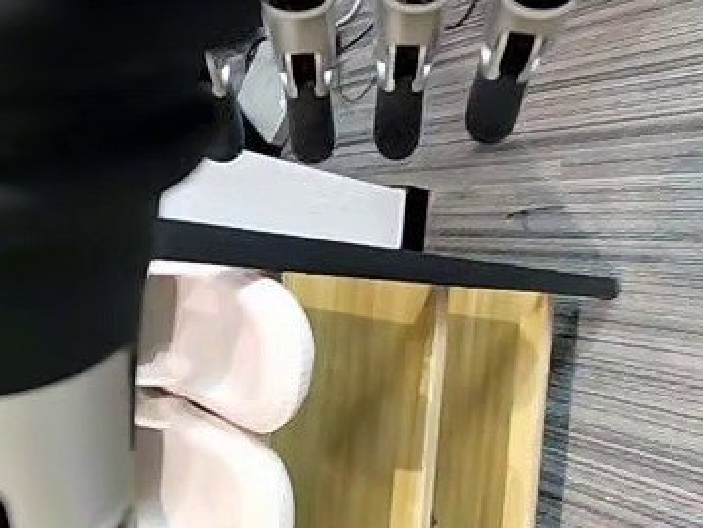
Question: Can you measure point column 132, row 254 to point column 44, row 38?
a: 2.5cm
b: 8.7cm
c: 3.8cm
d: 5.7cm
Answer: a

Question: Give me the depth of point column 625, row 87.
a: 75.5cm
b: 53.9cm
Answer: a

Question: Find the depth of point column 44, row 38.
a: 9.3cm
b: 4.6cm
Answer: b

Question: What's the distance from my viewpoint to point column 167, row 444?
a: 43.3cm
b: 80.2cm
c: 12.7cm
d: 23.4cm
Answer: a

